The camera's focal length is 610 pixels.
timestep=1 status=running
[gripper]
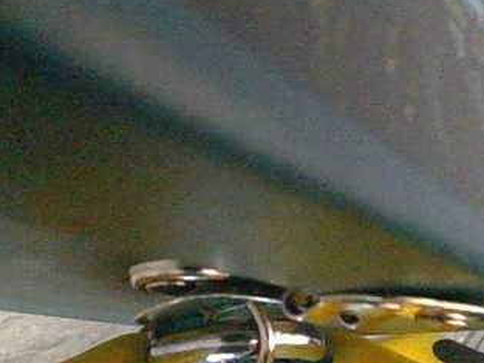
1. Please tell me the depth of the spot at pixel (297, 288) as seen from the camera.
About 7.6 cm
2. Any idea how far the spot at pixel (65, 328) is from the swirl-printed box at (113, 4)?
About 14.9 cm
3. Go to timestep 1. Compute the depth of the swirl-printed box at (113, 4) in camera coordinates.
About 3.0 cm
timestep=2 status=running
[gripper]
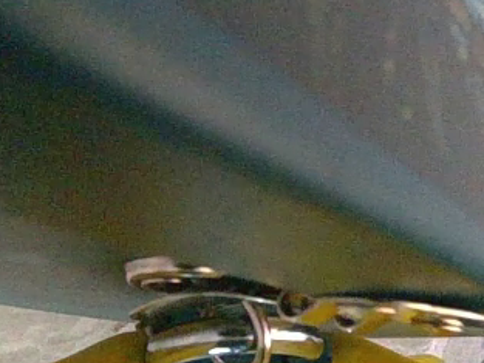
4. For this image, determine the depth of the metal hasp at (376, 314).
About 7.9 cm
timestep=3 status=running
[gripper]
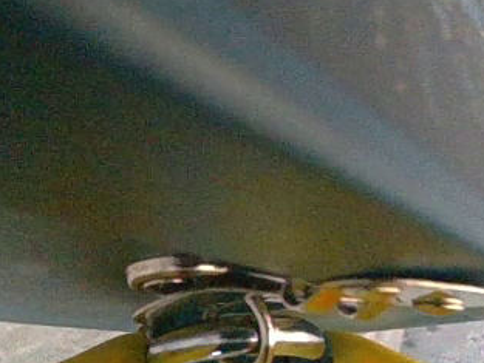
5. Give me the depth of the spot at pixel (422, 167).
About 5.6 cm
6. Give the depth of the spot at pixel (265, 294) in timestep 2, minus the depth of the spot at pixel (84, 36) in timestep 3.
4.6 cm
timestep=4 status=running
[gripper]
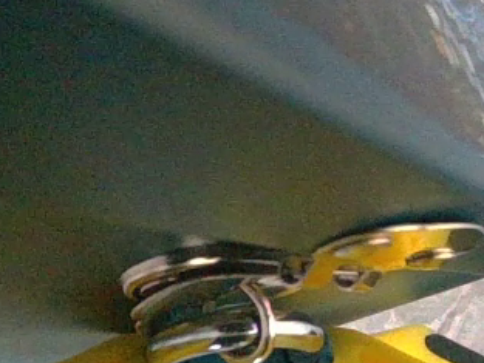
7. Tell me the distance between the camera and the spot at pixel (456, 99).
About 6.4 cm
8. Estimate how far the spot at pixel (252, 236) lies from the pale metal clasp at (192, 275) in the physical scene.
About 1.2 cm
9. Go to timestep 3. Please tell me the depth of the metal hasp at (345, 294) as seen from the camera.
About 8.0 cm
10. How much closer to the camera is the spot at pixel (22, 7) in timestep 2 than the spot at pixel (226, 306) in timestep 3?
5.3 cm
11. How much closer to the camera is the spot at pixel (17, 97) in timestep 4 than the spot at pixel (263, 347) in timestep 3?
4.2 cm
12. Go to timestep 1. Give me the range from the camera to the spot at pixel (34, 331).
About 15.7 cm
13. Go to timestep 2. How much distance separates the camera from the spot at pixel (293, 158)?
About 4.2 cm
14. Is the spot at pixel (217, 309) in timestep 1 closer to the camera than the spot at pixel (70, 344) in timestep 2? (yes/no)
Yes
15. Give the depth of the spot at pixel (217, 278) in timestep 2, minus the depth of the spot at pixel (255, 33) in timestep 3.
3.5 cm
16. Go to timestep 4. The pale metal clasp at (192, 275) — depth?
About 7.5 cm
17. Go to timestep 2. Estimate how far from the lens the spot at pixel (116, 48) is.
About 3.3 cm
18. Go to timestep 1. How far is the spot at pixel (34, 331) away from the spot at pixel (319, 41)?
About 13.8 cm
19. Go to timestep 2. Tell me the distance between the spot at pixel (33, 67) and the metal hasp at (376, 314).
About 5.9 cm
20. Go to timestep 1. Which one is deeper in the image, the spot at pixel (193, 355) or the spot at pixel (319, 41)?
The spot at pixel (193, 355)
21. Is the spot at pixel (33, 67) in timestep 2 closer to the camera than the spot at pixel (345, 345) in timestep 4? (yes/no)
Yes
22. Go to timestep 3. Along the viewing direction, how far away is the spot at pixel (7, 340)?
About 17.6 cm
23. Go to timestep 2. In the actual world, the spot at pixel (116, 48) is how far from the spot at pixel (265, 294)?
About 5.3 cm
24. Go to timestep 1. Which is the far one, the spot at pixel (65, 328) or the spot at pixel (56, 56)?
The spot at pixel (65, 328)
